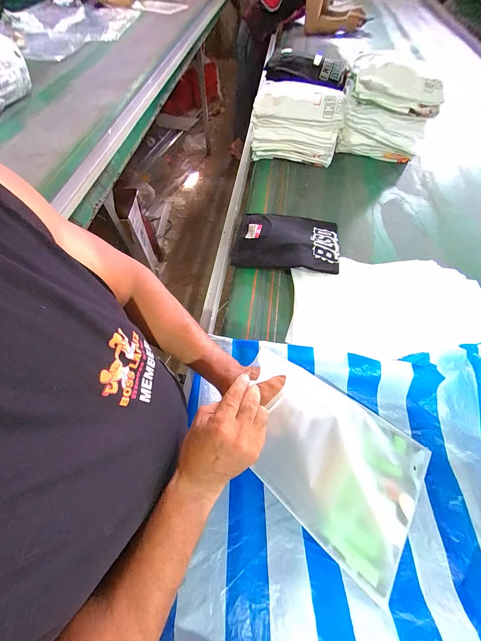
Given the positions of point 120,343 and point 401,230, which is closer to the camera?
point 120,343

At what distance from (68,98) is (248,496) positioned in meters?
1.701

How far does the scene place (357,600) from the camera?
336mm

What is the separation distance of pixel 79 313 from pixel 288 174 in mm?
893

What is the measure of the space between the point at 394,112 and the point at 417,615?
1.228 meters

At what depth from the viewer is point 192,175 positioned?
2.158m

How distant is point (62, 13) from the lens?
1572 millimetres

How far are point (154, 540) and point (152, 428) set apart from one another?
4.18 inches

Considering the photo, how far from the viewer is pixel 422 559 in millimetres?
365

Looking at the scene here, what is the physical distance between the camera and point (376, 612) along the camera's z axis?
333mm

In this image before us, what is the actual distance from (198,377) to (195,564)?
0.269m

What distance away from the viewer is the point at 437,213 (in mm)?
753

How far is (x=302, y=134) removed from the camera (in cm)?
80.0

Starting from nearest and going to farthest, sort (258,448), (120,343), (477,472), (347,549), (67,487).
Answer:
(67,487), (120,343), (258,448), (347,549), (477,472)

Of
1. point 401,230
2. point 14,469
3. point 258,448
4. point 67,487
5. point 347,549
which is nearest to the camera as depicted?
point 14,469

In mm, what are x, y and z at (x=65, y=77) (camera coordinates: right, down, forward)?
(-860, -1199, 1159)

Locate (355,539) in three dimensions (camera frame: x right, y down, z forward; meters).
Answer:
(0.176, 0.337, 0.363)

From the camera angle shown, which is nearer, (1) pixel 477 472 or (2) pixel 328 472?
(2) pixel 328 472

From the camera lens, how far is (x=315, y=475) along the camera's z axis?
0.344 meters

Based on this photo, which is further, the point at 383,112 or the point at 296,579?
the point at 383,112

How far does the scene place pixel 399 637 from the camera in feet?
1.055

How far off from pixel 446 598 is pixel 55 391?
0.586m

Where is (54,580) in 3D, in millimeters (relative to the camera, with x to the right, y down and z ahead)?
(-114, 159, 145)
